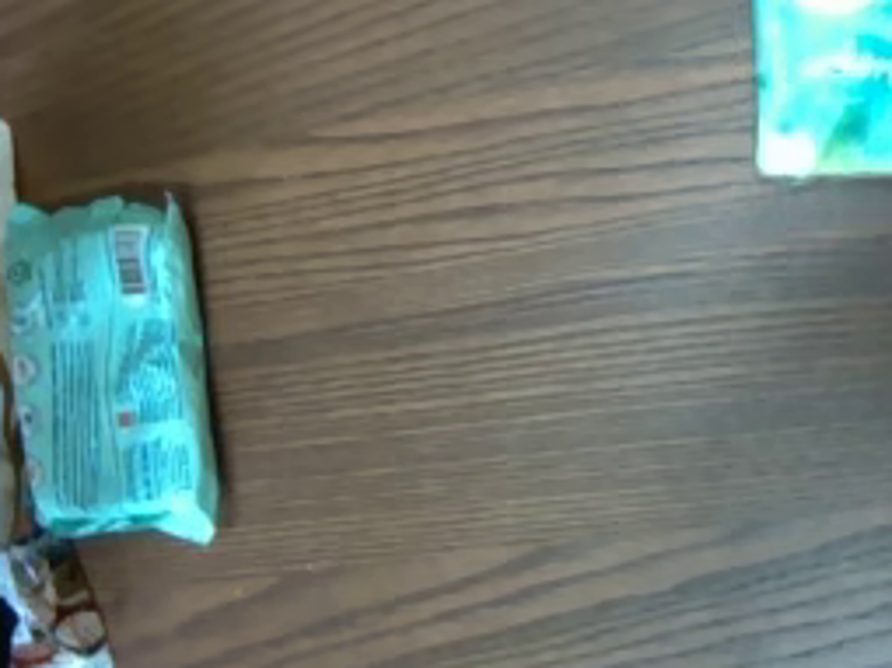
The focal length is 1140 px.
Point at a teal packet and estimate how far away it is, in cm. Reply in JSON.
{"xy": [110, 340], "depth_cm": 42.0}
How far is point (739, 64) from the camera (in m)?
0.38
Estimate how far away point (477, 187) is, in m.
0.41
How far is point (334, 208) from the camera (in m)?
0.42
